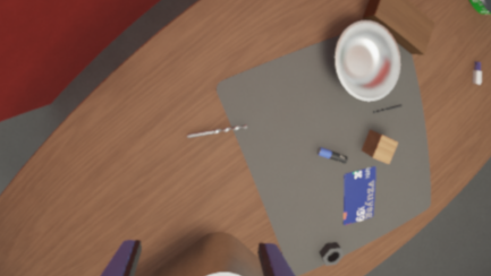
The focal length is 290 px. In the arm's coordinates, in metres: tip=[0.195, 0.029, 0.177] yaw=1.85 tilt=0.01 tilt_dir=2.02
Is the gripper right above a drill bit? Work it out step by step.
Drill bit: pixel (214, 131)
Where the gripper would land: (199, 125)
Gap right in the image ≈ 0.018 m
Gap up in the image ≈ -0.005 m
Image right, in the arm's axes = (cos(yaw), sin(yaw)) = (cos(1.85), sin(1.85)) = (-0.276, 0.961)
Image up, in the arm's axes = (-sin(yaw), cos(yaw)) = (-0.961, -0.276)
Move = gap right × image right + gap up × image up = 0.018 × (-0.276, 0.961) + (-0.005) × (-0.961, -0.276) = (0.000, 0.019) m
Target = tip + move = (0.195, 0.029) + (0.000, 0.019) = (0.195, 0.048) m
Distance to move = √(0.000² + 0.019²) = 0.019 m
Lined up (within 0.02 m)? 0.019 < 0.02, so yes
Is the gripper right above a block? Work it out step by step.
Block: pixel (379, 146)
Where the gripper would land: (199, 125)
Gap right in the image ≈ 0.226 m
Gap up in the image ≈ -0.009 m
Image right, in the arm's axes = (cos(yaw), sin(yaw)) = (cos(1.85), sin(1.85)) = (-0.276, 0.961)
Image up, in the arm's axes = (-sin(yaw), cos(yaw)) = (-0.961, -0.276)
Move = gap right × image right + gap up × image up = 0.226 × (-0.276, 0.961) + (-0.009) × (-0.961, -0.276) = (-0.054, 0.220) m
Target = tip + move = (0.195, 0.029) + (-0.054, 0.220) = (0.141, 0.249) m
Distance to move = √((-0.054)² + 0.220²) = 0.227 m
Lined up (within 0.02 m)? 0.227 ≥ 0.02, so no
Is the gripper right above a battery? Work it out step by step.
Battery: pixel (332, 155)
Where the gripper would land: (199, 125)
Gap right in the image ≈ 0.170 m
Gap up in the image ≈ -0.029 m
Image right, in the arm's axes = (cos(yaw), sin(yaw)) = (cos(1.85), sin(1.85)) = (-0.276, 0.961)
Image up, in the arm's axes = (-sin(yaw), cos(yaw)) = (-0.961, -0.276)
Move = gap right × image right + gap up × image up = 0.170 × (-0.276, 0.961) + (-0.029) × (-0.961, -0.276) = (-0.019, 0.171) m
Target = tip + move = (0.195, 0.029) + (-0.019, 0.171) = (0.176, 0.200) m
Distance to move = √((-0.019)² + 0.171²) = 0.172 m
Lined up (within 0.02 m)? 0.172 ≥ 0.02, so no
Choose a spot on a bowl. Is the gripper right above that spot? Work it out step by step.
Bowl: pixel (366, 60)
Where the gripper would land: (199, 125)
Gap right in the image ≈ 0.209 m
Gap up in the image ≈ 0.096 m
Image right, in the arm's axes = (cos(yaw), sin(yaw)) = (cos(1.85), sin(1.85)) = (-0.276, 0.961)
Image up, in the arm's axes = (-sin(yaw), cos(yaw)) = (-0.961, -0.276)
Move = gap right × image right + gap up × image up = 0.209 × (-0.276, 0.961) + 0.096 × (-0.961, -0.276) = (-0.150, 0.174) m
Target = tip + move = (0.195, 0.029) + (-0.150, 0.174) = (0.045, 0.203) m
Distance to move = √((-0.150)² + 0.174²) = 0.230 m
Lined up (within 0.02 m)? 0.230 ≥ 0.02, so no
